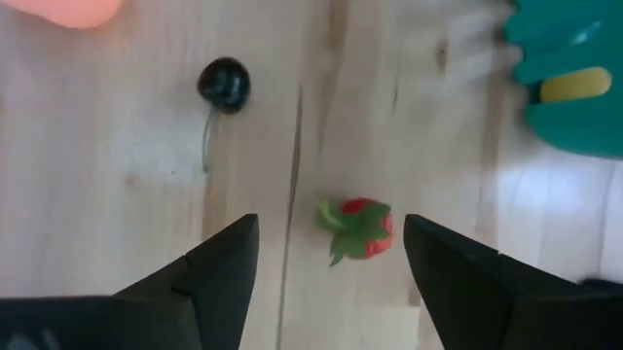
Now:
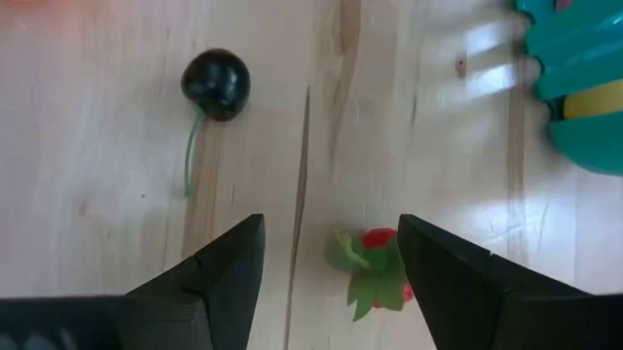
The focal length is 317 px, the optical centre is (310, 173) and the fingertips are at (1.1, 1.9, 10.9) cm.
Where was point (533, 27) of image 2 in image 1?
[518, 14]
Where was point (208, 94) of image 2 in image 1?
[218, 96]
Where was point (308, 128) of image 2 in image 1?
[300, 118]
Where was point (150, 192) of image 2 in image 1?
[178, 170]
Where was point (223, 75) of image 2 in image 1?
[229, 80]
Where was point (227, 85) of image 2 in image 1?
[232, 87]
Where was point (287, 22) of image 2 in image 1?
[283, 27]
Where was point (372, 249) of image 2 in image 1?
[348, 215]
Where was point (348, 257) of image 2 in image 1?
[329, 220]
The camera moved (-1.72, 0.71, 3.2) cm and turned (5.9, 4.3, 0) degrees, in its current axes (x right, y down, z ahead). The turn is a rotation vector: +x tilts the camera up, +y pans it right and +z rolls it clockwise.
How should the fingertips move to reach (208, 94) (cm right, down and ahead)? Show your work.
Same point in image 1: (218, 96)
Lens distortion: small
Without the rotation = (218, 96) rotated by (-5.9, -4.3, 0) degrees = (194, 128)
Parallax in y = 128 − 94 = 34 px
Pixels from centre = 128 − 173 = -45 px
Depth = (focal length × move down − pixels from centre × move ahead) / parallax = (317 × 0.71 − (-45) × 3.2) / 34 = (225.07 − (-144)) / 34 = 369.07 / 34 = 10.9 cm
Right of the camera = (x − centre x) × depth / focal length = (208 − 310) × 10.9 / 317 = -3.5 cm
Down from the camera = (y − centre y) × depth / focal length = (94 − 173) × 10.9 / 317 = -2.7 cm
Offset = (right, down, depth) − fingertips = (-3.5, -2.7, 10.9) − (1.1, 1.9, 10.9) = (-4.6, -4.6, 0.0) cm
Is that point where the fingertips would close? no
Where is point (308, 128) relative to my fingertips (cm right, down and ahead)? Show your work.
Same point in image 1: (300, 118)
Lens distortion: small
Without the rotation = (300, 118) rotated by (-5.9, -4.3, 0) degrees = (276, 151)
Parallax in x = 276 − 308 = -32 px
Pixels from centre = 276 − 310 = -34 px
Depth = (focal length × move right − pixels from centre × move ahead) / parallax = (317 × (-1.72) − (-34) × 3.2) / (-32) = (-545.24 − (-108.8)) / (-32) = -436.44 / (-32) = 13.6 cm
Right of the camera = (x − centre x) × depth / focal length = (308 − 310) × 13.6 / 317 = -0.1 cm
Down from the camera = (y − centre y) × depth / focal length = (128 − 173) × 13.6 / 317 = -1.9 cm
Offset = (right, down, depth) − fingertips = (-0.1, -1.9, 13.6) − (1.1, 1.9, 10.9) = (-1.2, -3.8, 2.7) cm
Is that point where the fingertips would close? no
